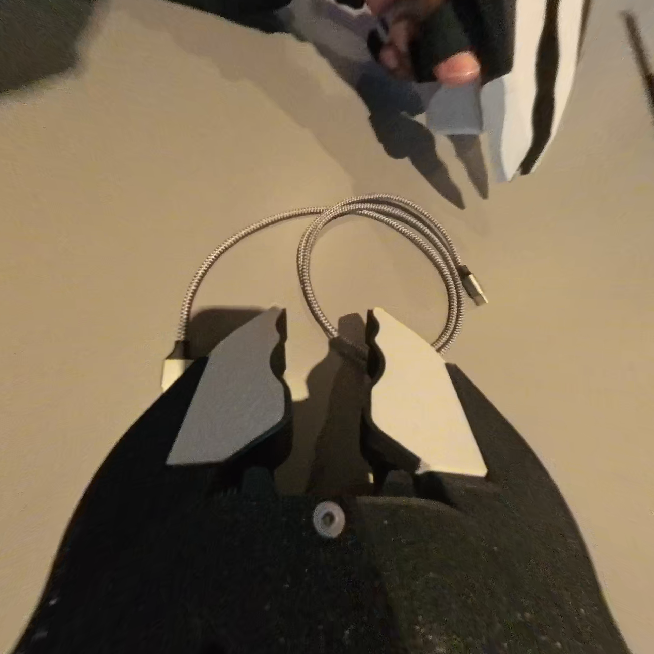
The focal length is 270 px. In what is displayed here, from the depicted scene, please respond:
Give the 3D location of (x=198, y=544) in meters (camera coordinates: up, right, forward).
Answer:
(-0.036, -0.021, 0.045)

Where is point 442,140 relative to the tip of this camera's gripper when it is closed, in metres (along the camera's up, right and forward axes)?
(0.143, 0.096, 0.082)

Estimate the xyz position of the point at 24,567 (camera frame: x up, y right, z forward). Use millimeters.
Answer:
(-94, -118, 107)

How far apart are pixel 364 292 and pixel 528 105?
0.431 ft

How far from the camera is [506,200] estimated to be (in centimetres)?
22.5

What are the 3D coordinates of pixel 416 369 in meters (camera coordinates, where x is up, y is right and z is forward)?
(-0.013, 0.028, 0.087)

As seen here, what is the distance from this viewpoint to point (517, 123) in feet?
0.493

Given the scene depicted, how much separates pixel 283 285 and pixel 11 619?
173mm

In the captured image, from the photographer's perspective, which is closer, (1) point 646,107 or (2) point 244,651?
(2) point 244,651

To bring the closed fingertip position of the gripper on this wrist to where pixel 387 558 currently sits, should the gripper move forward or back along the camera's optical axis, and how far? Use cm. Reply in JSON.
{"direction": "back", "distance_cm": 9.9}

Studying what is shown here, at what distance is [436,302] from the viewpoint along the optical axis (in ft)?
0.604

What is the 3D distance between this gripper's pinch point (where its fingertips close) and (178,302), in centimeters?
7.8

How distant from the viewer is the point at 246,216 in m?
0.168

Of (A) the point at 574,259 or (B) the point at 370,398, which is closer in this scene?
(B) the point at 370,398

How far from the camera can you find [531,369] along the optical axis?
187mm

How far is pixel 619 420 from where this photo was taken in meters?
0.192

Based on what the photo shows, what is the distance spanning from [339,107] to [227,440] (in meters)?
0.243

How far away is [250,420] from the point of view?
7.0cm

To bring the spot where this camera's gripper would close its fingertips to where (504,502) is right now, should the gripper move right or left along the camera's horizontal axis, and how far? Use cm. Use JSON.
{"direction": "right", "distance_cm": 3.6}

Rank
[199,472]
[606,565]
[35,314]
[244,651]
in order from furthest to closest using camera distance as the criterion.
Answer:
[606,565] → [35,314] → [199,472] → [244,651]

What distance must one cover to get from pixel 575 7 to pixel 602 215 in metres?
0.170

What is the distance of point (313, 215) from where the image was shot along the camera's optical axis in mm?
180

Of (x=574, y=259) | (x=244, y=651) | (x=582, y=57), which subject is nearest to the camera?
(x=244, y=651)

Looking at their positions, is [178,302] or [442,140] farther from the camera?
[442,140]

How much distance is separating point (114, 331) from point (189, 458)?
0.108 metres

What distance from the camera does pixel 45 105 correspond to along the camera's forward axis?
0.156m

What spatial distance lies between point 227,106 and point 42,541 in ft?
0.824
